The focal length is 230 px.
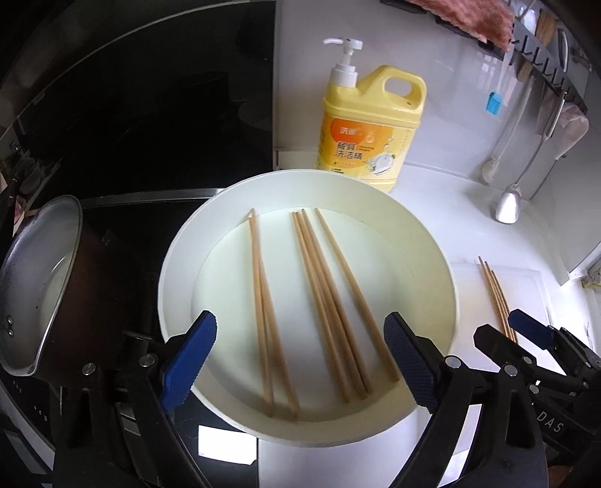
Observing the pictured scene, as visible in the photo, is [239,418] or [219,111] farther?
[219,111]

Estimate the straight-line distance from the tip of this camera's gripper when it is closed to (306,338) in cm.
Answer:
9.8

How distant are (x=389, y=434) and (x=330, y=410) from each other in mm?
84

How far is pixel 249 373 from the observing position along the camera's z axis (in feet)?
0.624

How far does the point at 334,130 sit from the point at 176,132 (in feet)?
0.721

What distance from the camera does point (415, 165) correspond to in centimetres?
39.7

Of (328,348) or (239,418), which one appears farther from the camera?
(328,348)

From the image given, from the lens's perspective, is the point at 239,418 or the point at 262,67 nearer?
the point at 239,418

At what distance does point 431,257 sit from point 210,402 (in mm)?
256

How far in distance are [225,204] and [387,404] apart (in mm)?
267

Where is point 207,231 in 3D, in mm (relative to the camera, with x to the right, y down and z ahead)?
(-106, -23, 245)

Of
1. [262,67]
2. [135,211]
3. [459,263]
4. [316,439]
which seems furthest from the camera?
[135,211]

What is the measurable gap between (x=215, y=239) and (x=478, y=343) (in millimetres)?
280

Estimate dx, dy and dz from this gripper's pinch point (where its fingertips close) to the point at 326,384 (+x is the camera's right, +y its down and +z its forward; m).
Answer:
(0.025, 0.090, 0.059)

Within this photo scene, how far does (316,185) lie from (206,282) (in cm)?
17.9

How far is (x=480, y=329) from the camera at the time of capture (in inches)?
4.50

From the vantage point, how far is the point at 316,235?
289mm

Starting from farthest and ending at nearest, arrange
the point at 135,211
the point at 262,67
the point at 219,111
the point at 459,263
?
the point at 135,211 > the point at 459,263 > the point at 219,111 > the point at 262,67

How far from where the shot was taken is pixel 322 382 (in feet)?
0.624

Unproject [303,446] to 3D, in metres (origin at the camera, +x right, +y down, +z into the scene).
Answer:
(0.002, 0.131, 0.114)

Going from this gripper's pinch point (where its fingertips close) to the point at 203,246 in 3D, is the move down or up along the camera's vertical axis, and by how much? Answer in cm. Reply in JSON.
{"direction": "up", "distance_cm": 4.0}

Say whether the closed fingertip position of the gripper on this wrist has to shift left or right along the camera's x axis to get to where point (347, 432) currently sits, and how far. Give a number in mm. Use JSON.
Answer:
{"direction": "right", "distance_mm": 35}

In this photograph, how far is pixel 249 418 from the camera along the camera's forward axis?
0.458ft

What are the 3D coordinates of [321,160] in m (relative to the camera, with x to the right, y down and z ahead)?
(0.030, -0.132, 0.317)

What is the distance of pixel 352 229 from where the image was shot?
11.81 inches

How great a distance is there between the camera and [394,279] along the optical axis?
260 millimetres

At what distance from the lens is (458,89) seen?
255 mm
